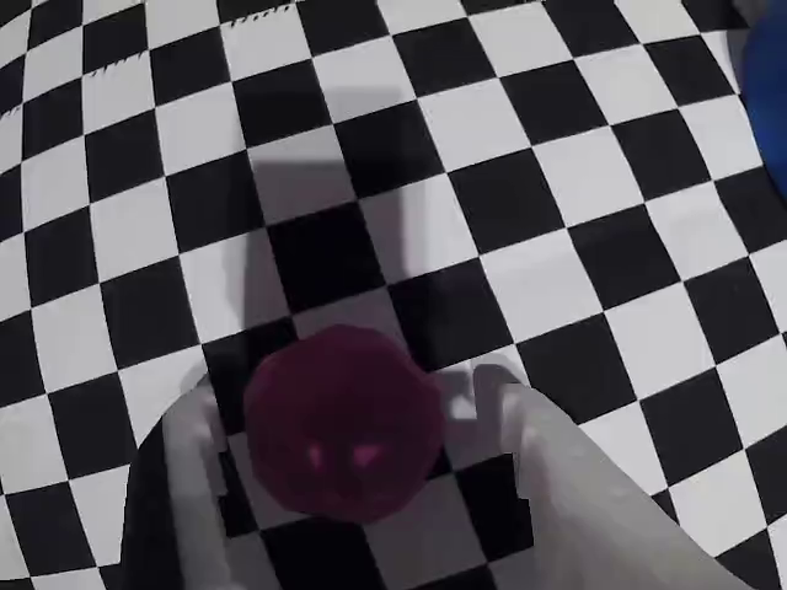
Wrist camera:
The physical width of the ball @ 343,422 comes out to 3.3cm.
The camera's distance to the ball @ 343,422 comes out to 10.1cm.
